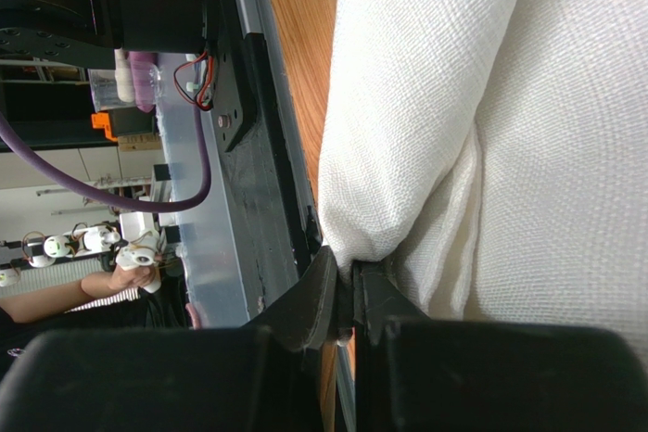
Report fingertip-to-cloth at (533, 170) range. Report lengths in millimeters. 77 millimeters.
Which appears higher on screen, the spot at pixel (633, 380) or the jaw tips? The jaw tips.
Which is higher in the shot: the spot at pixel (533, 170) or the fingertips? The spot at pixel (533, 170).
